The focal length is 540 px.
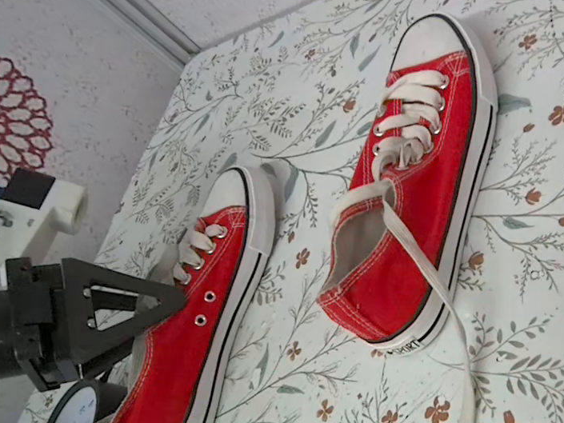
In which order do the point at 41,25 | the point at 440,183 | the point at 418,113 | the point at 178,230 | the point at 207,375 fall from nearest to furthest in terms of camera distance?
the point at 440,183, the point at 418,113, the point at 207,375, the point at 178,230, the point at 41,25

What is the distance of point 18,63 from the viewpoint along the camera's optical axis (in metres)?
0.83

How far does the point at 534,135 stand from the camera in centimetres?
34.5

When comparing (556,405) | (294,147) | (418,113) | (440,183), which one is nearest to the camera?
(556,405)

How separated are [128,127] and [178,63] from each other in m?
0.13

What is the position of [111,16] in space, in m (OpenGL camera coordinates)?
(-0.217, 0.249, -0.906)

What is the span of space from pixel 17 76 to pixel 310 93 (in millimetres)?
416

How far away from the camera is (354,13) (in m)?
0.61

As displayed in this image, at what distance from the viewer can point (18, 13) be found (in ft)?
2.76

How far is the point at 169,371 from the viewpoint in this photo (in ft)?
1.44

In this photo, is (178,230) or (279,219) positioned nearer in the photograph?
(279,219)

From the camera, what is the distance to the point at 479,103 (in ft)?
1.19

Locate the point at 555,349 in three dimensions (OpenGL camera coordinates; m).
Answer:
(0.146, -0.069, -0.261)

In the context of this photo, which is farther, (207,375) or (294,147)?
(294,147)

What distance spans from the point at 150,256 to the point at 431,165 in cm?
41.0

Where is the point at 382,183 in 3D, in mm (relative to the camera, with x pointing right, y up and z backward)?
(65, 17, -350)

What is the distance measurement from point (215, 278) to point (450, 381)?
0.23m

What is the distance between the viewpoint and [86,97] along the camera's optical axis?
87.5cm

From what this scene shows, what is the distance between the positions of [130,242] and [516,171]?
0.51m

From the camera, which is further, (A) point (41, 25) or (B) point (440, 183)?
(A) point (41, 25)

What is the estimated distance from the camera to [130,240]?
0.74 metres

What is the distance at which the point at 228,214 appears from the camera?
504 mm

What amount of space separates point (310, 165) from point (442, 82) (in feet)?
0.59
